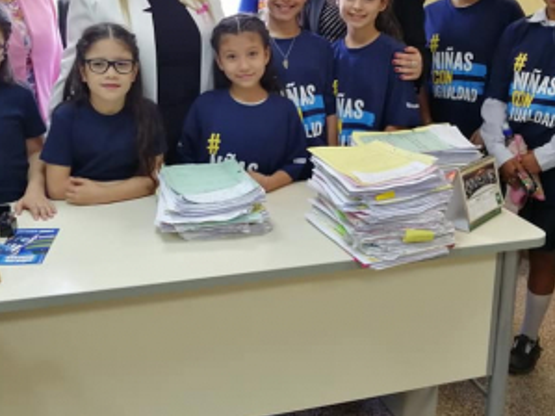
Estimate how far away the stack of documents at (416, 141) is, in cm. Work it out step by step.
Endpoints: (354, 131), (476, 160)
Actual span ≈ 33.9 cm
Span in the image = sqrt((476 - 354)^2 + (160 - 131)^2) = 125 px
Focal length ≈ 670 px
Distance from the camera = focal length * actual span / span in the image = 670 * 33.9 / 125 = 181.7 cm
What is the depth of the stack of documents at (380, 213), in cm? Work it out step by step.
Endpoints: (307, 220), (451, 221)
Actual span ≈ 33.6 cm
Span in the image = sqrt((451 - 307)^2 + (221 - 220)^2) = 144 px
Distance from the camera = focal length * actual span / span in the image = 670 * 33.6 / 144 = 156.3 cm
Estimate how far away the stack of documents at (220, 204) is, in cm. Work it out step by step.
Endpoints: (156, 204), (266, 193)
Actual span ≈ 26.1 cm
Span in the image = sqrt((266 - 156)^2 + (204 - 193)^2) = 111 px
Distance from the camera = focal length * actual span / span in the image = 670 * 26.1 / 111 = 157.5 cm
